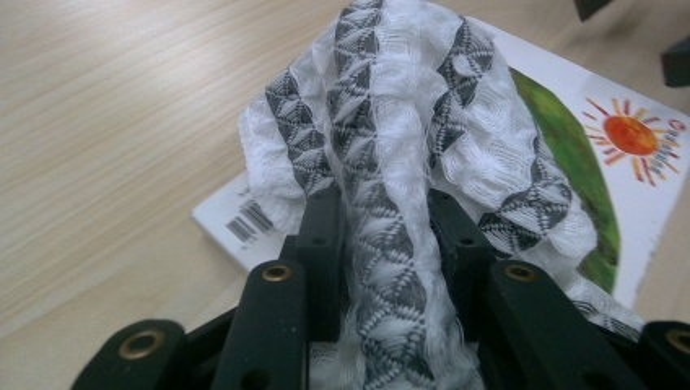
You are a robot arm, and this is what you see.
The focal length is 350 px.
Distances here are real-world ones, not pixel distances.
distance from the point at column 622, row 59 to the point at column 168, row 275	254 millimeters
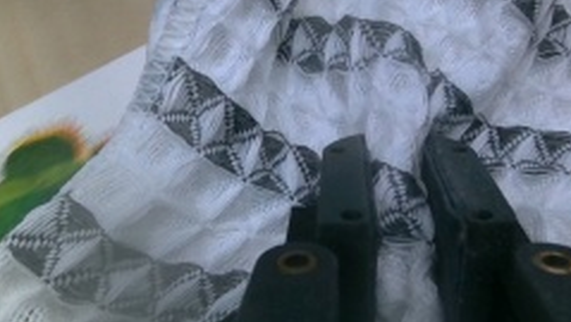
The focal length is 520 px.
distance from the point at column 17, row 170 to the point at column 91, row 10	75 millimeters
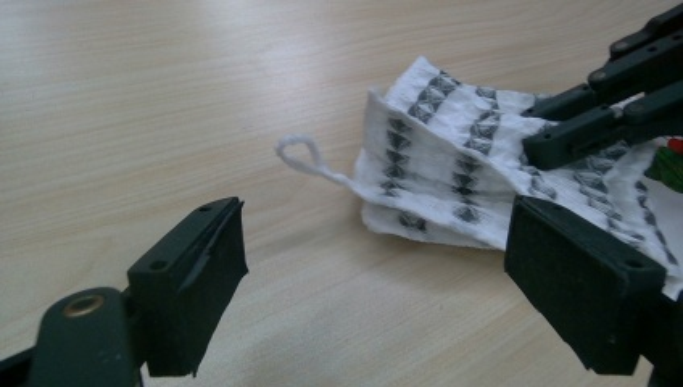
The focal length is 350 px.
distance from the point at column 182, row 362 to the point at column 566, row 74	346 millimeters
